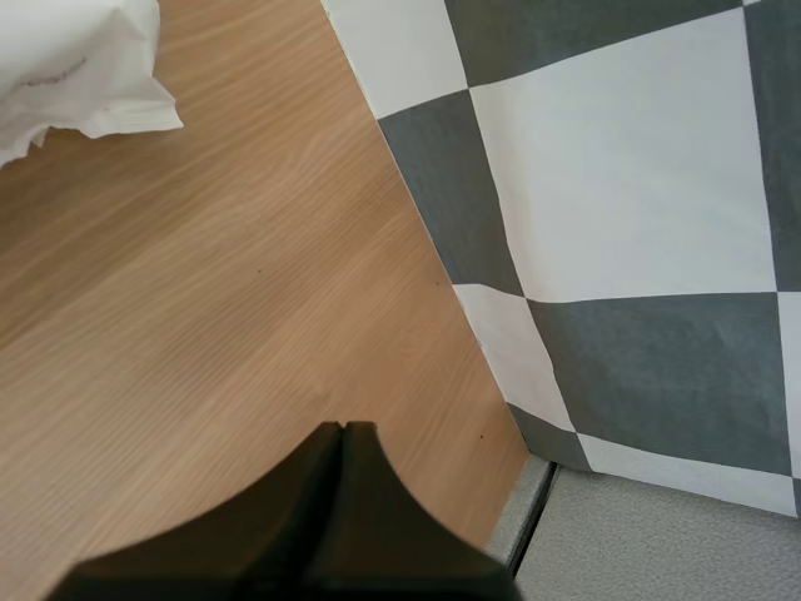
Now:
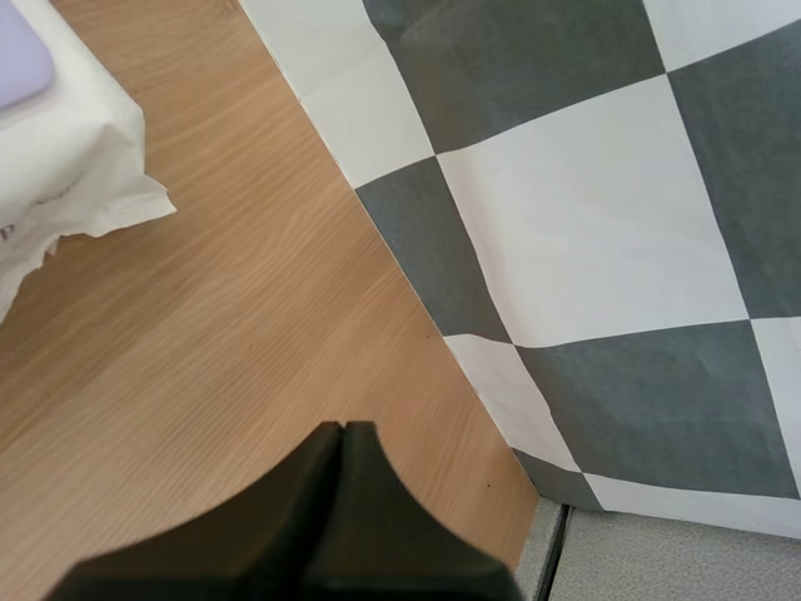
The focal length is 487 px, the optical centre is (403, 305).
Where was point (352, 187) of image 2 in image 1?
[375, 117]
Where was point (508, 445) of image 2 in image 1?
[505, 399]
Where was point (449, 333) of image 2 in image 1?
[459, 282]
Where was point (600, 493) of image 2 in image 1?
[590, 455]
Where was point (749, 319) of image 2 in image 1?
[776, 292]
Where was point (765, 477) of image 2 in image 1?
[761, 452]
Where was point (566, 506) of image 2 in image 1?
[554, 464]
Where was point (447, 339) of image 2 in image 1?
[456, 288]
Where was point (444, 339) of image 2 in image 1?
[454, 288]
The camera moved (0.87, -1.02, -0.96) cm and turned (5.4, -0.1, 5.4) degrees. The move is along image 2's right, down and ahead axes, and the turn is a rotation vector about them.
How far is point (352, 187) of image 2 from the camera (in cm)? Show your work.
Match in image 1: (375, 117)
Lens distortion: small
Corrected for the turn = (375, 117) rotated by (-5.4, 0.1, -5.4) degrees = (362, 171)
Shift in y = 171 − 187 = -16 px
Pixels from centre = 171 − 305 = -134 px
Depth = (focal length × move down − pixels from centre × move ahead) / shift = (487 × (-1.02) − (-134) × (-0.96)) / (-16) = (-496.74 − 128.64) / (-16) = -625.38 / (-16) = 39.1 cm
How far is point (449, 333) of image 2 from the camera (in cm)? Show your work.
Match in image 1: (459, 282)
Lens distortion: small
Corrected for the turn = (459, 282) rotated by (-5.4, 0.1, -5.4) degrees = (460, 323)
Shift in x = 460 − 449 = 11 px
Pixels from centre = 460 − 403 = 57 px
Depth = (focal length × move right − pixels from centre × move ahead) / shift = (487 × 0.87 − 57 × (-0.96)) / 11 = (423.69 − (-54.72)) / 11 = 478.41 / 11 = 43.5 cm
